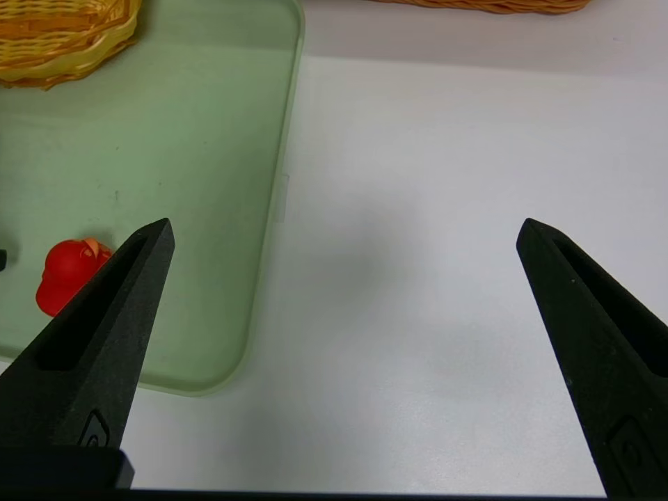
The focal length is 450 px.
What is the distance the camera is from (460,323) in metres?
0.261

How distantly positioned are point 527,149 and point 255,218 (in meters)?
0.170

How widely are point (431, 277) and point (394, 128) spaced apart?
0.096m

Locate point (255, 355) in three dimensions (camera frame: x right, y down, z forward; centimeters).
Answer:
(-4.7, 6.2, 26.3)

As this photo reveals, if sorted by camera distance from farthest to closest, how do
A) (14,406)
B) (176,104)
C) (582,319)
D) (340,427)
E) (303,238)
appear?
(176,104) > (303,238) > (340,427) > (582,319) > (14,406)

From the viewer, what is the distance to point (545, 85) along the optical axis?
11.28 inches

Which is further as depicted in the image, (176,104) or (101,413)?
(176,104)

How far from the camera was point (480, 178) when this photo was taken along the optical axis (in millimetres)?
277

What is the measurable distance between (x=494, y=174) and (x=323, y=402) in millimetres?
168

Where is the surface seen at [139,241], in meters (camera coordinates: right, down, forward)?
(-0.046, -0.002, 0.103)

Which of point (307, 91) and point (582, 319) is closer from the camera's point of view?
point (582, 319)

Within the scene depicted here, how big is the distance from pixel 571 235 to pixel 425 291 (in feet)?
0.295

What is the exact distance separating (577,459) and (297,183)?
21.8 centimetres

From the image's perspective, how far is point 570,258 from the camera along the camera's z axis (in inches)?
4.07

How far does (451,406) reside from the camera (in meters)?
0.253

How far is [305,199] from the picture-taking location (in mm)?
280

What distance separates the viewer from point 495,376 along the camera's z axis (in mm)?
255

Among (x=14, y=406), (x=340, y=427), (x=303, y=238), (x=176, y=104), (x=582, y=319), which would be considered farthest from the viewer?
(x=176, y=104)

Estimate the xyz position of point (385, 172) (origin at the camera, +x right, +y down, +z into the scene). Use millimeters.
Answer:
(31, -48, 281)

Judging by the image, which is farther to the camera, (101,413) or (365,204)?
(365,204)

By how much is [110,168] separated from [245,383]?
0.166 m

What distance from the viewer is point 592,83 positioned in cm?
28.5

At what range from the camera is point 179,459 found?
9.99 inches
